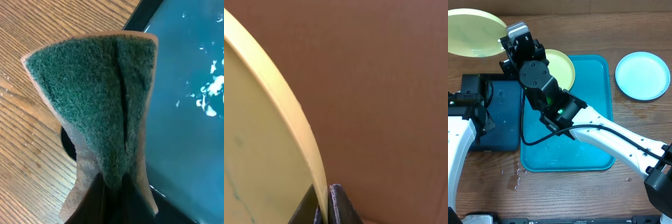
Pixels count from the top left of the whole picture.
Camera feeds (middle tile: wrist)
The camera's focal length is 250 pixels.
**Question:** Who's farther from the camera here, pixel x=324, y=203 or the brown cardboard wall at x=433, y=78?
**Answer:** Probably the brown cardboard wall at x=433, y=78.

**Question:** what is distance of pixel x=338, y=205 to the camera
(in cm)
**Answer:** It's 7.3 cm away.

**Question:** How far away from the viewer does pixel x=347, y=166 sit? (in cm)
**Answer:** Somewhere near 50.0 cm.

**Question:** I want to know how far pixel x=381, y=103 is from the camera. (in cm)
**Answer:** Its depth is about 43.0 cm.

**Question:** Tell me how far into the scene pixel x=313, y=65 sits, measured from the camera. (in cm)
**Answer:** Pixel x=313, y=65 sits about 45.9 cm away.

